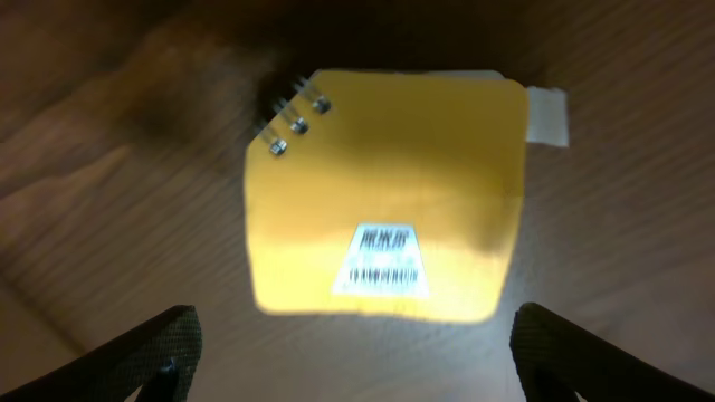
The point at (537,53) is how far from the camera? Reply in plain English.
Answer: I'd say 4.3 inches.
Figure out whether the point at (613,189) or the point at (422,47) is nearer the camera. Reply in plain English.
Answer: the point at (422,47)
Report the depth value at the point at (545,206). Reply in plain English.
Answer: The point at (545,206) sits about 5.3 inches away.
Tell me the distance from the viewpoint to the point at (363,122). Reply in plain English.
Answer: That's 3.9 inches.
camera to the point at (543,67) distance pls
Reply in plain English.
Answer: Approximately 4.4 inches.
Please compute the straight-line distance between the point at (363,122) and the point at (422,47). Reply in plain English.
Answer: It comes to 1.3 inches.
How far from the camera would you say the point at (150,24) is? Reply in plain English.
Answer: 4.2 inches, roughly.
